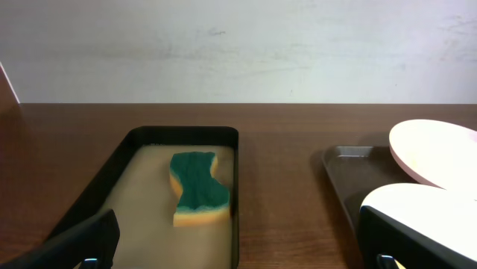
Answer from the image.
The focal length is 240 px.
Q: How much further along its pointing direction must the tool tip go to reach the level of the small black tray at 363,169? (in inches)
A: 10.2
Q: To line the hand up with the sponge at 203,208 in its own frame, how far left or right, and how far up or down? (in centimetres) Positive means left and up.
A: 4.2, -12.7
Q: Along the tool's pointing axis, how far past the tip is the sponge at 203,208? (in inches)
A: 5.6
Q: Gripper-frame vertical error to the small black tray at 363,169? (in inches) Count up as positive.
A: -5.9
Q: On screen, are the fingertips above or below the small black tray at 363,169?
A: below
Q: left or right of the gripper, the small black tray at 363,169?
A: right
